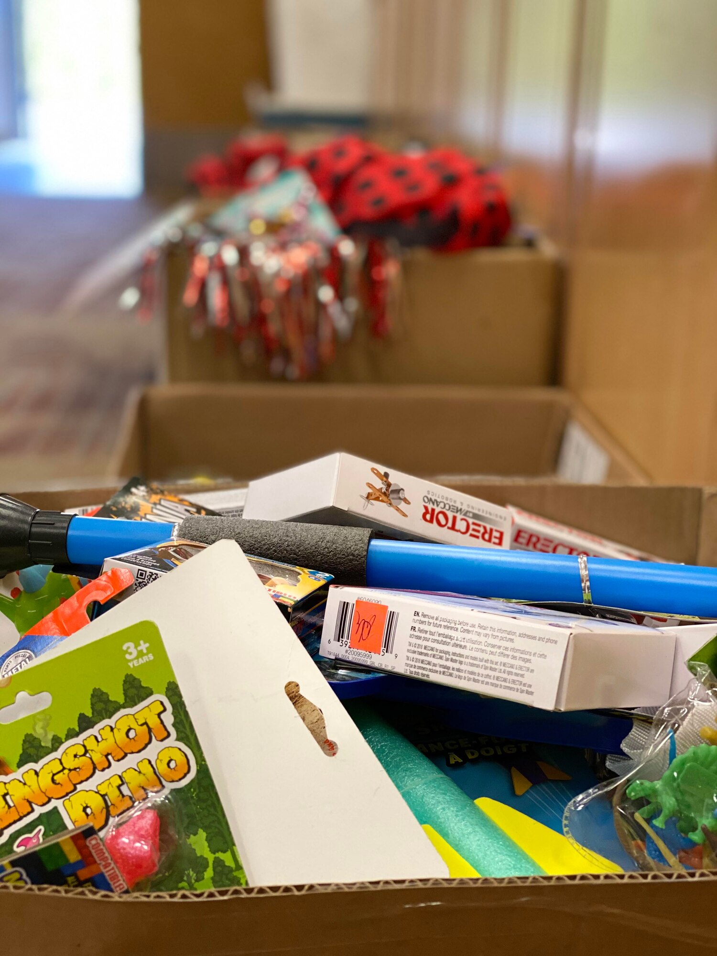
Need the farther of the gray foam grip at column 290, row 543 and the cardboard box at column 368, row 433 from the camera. the cardboard box
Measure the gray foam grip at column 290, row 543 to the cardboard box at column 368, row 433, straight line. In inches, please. approx. 27 in
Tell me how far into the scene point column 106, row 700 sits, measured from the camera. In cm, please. approx. 60 cm
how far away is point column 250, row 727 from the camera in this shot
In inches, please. approx. 23 in
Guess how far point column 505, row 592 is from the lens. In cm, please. approx. 68 cm
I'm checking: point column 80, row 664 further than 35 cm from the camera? yep
